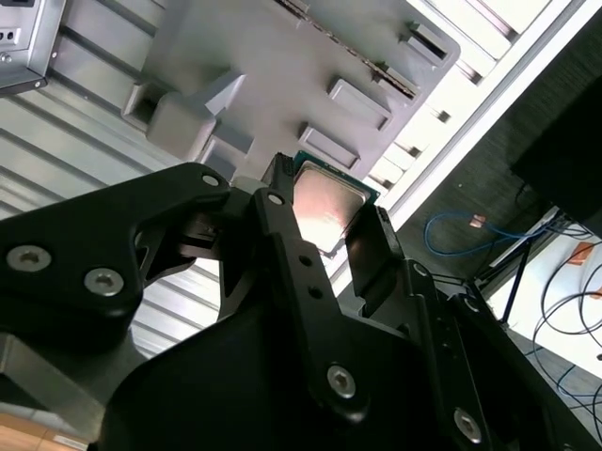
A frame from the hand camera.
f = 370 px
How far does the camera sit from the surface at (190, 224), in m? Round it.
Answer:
Around 0.10 m.
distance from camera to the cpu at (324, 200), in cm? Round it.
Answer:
Roughly 15 cm.
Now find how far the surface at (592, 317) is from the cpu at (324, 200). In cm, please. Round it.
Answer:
Straight line: 169 cm.
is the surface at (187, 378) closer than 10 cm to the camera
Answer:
yes
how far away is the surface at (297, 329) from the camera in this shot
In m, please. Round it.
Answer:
It's about 0.07 m away.
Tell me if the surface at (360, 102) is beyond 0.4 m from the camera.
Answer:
no
